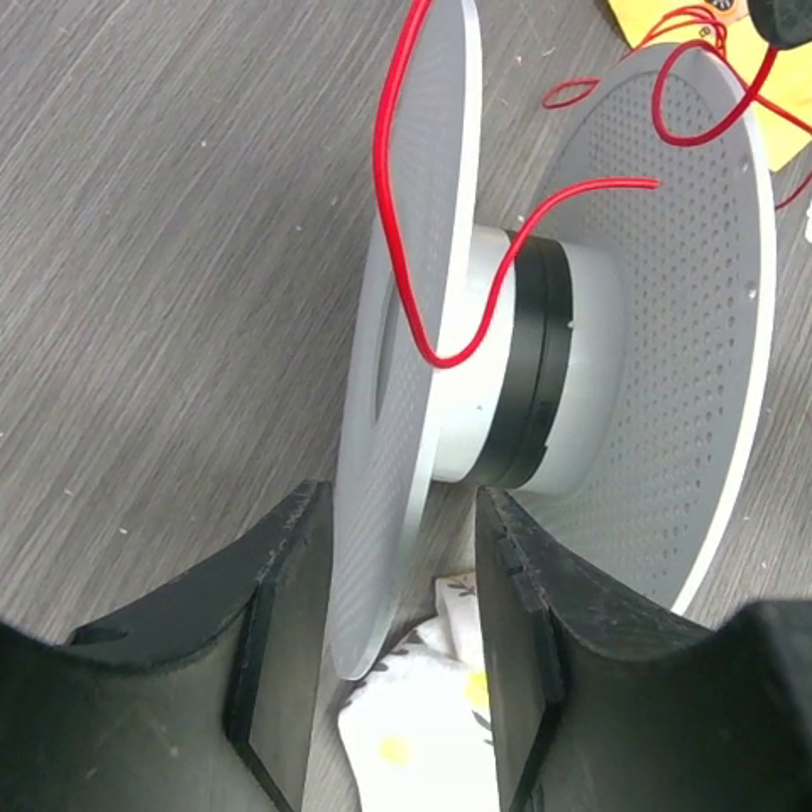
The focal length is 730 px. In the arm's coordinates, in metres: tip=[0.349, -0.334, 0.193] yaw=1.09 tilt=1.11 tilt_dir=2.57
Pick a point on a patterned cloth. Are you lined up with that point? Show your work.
Patterned cloth: at (415, 718)
Where the gripper would land if it went straight down: (400, 497)
Error right in the image ≈ 0.031 m
Error up in the image ≈ -0.070 m
Image right, in the arm's axes = (cos(yaw), sin(yaw)) = (cos(1.09), sin(1.09)) = (0.462, 0.887)
Image up, in the arm's axes = (-sin(yaw), cos(yaw)) = (-0.887, 0.462)
Move = error right · image right + error up · image up = 0.031 · (0.462, 0.887) + (-0.070) · (-0.887, 0.462) = (0.076, -0.005) m
New position = tip + move = (0.349, -0.334) + (0.076, -0.005) = (0.425, -0.339) m
Distance to move = √(0.076² + (-0.005)²) = 0.076 m
Lined up (within 0.02 m)? 0.076 ≥ 0.02, so no
